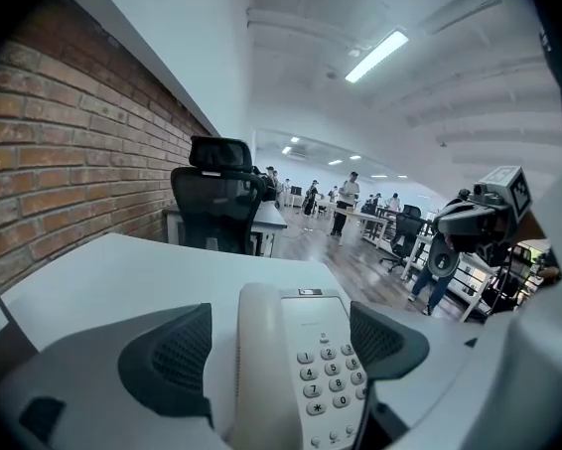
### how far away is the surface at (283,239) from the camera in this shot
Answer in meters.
It's about 2.97 m away.

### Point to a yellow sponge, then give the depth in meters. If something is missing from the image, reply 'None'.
None

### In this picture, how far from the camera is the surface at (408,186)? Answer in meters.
I'd say 4.26 m.

